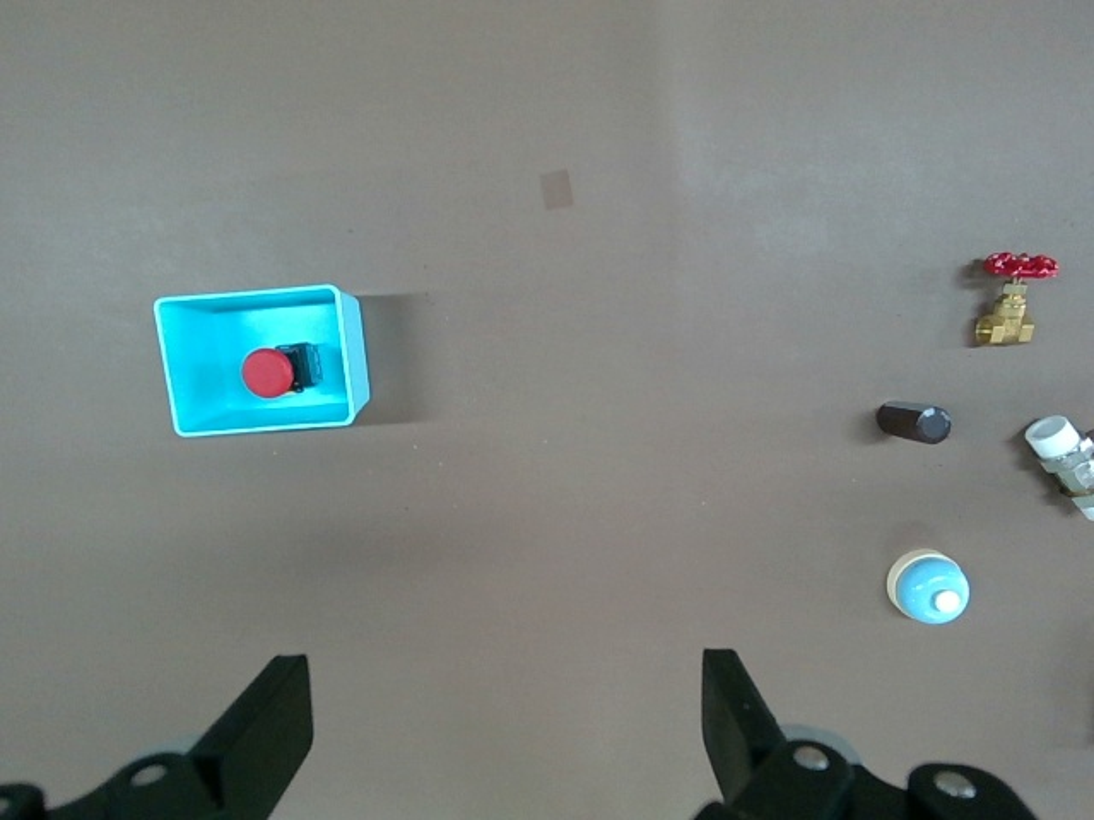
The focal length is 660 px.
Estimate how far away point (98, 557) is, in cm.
60.8
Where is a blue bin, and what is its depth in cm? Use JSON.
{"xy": [211, 332], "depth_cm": 55.5}
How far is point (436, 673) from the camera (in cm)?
62.2
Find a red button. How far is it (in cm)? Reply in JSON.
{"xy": [267, 368], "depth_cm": 49.7}
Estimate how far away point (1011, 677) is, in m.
0.61
